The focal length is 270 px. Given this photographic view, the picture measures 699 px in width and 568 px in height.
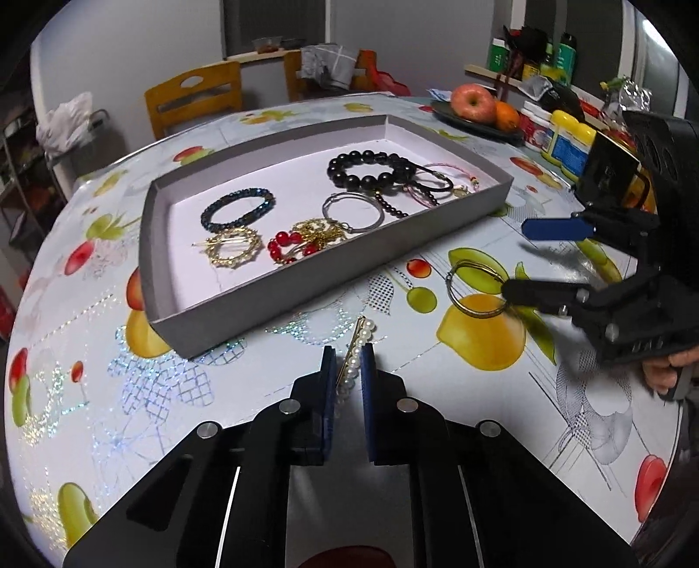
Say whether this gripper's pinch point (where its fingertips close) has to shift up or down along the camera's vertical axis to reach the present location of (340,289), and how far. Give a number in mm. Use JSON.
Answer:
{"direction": "up", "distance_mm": 34}

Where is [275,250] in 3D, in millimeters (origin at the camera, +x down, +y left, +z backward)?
(-25, 49, -171)

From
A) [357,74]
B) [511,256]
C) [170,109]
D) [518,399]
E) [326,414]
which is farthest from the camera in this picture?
[357,74]

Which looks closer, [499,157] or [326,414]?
[326,414]

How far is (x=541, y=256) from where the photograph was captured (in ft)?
0.616

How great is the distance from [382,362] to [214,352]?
9.0cm

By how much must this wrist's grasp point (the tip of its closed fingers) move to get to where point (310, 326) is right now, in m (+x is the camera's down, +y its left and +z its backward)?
(-0.015, 0.021, -0.014)

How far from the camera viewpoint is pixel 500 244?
0.194m

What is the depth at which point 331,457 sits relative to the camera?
3.96 inches

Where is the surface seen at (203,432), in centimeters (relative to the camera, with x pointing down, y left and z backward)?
(4.3, 4.3, -6.3)

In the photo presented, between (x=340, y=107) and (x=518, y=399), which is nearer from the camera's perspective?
(x=518, y=399)

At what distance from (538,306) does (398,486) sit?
0.112 m

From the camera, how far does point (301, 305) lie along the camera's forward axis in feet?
0.499

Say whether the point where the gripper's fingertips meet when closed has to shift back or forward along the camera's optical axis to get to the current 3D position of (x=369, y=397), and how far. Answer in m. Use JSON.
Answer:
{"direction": "back", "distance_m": 0.046}

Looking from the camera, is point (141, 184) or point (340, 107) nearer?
point (141, 184)

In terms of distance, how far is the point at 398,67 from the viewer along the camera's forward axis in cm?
107.4

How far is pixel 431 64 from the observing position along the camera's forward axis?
89.5 centimetres

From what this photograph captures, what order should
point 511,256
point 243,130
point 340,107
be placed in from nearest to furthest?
point 511,256 < point 243,130 < point 340,107

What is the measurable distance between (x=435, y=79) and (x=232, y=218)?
1.270 m

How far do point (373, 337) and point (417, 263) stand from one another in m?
0.065

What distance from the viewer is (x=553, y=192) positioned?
27.8cm

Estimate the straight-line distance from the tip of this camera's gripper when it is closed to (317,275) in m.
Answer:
0.046

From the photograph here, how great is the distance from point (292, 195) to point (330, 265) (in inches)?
4.60

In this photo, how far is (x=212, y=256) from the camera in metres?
0.170

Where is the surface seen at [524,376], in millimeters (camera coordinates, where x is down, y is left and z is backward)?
(49, -99, -123)

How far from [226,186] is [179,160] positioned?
0.170 metres

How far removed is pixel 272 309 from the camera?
0.139 m
